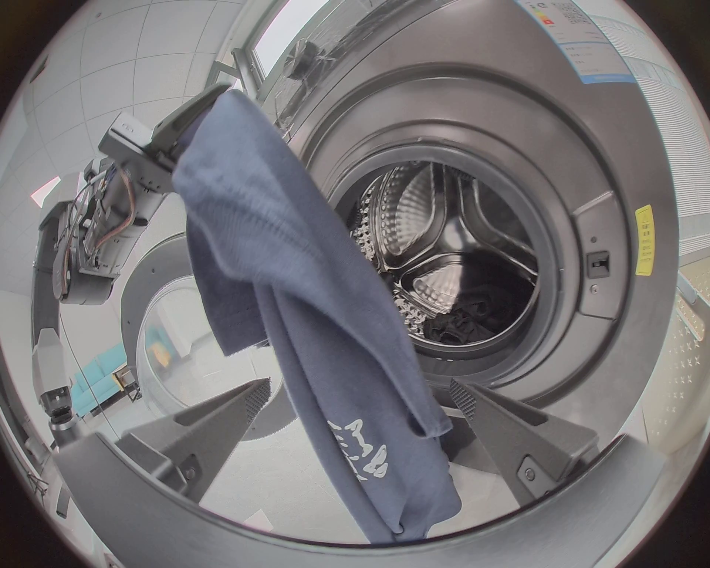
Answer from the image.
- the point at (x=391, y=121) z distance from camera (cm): 15.3
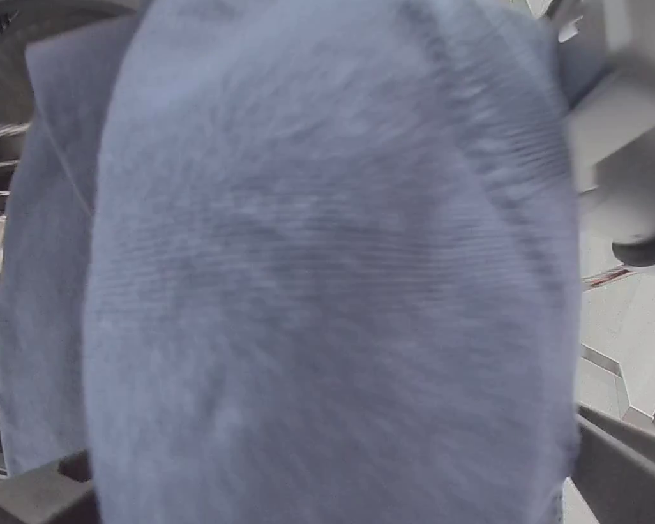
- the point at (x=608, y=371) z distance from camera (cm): 183.8
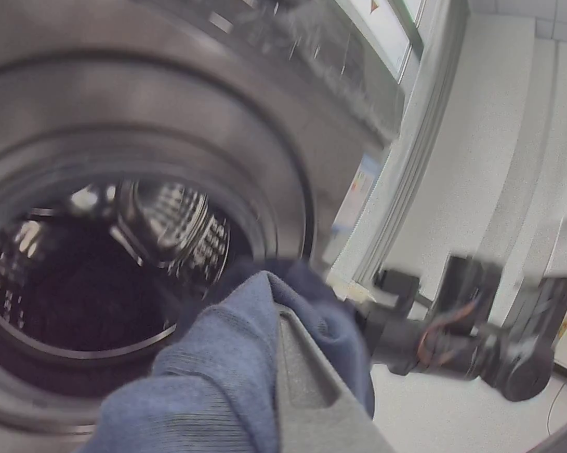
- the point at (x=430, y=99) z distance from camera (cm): 175.6
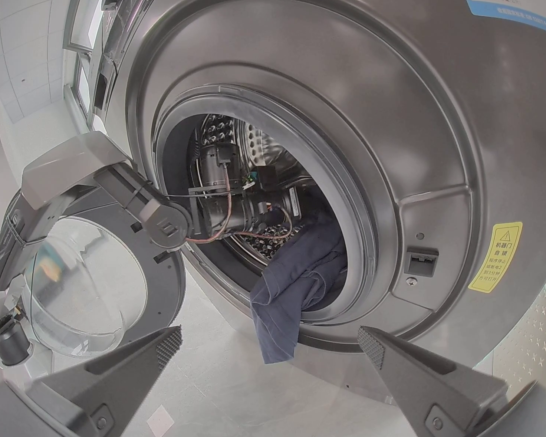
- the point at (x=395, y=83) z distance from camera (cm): 7.2
